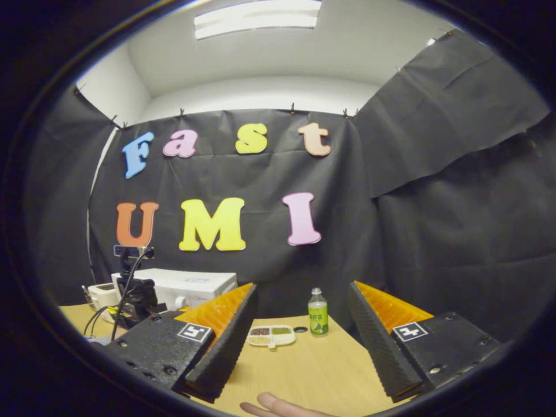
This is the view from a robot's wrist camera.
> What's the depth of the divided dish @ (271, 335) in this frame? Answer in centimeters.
Roughly 50.0 centimeters from the viewpoint.
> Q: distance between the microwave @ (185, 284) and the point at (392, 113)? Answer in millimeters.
Best guess: 1282 millimeters.
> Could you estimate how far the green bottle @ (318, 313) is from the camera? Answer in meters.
Approximately 0.468 meters.
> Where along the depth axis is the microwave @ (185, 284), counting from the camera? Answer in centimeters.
Maybe 46.7 centimeters.
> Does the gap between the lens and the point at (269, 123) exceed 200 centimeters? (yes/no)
no
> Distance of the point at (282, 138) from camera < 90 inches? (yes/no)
yes
